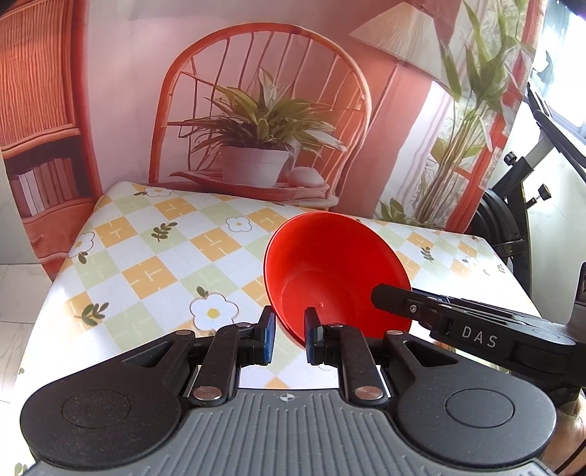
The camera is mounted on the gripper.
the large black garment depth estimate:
large black garment not visible
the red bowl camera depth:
0.219 m
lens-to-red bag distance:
no red bag in view
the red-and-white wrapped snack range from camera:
not in frame
